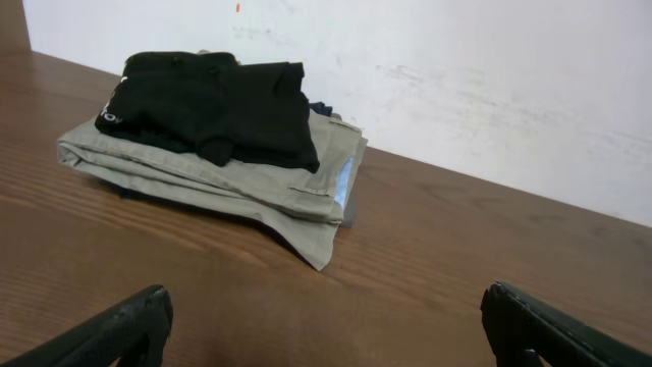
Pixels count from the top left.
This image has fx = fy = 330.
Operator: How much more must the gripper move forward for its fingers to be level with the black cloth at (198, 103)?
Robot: 25.3 centimetres.
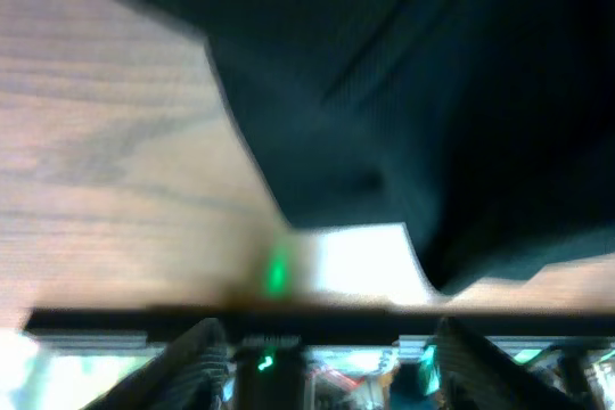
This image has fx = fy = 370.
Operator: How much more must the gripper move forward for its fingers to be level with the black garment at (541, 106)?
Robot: 3.6 centimetres.
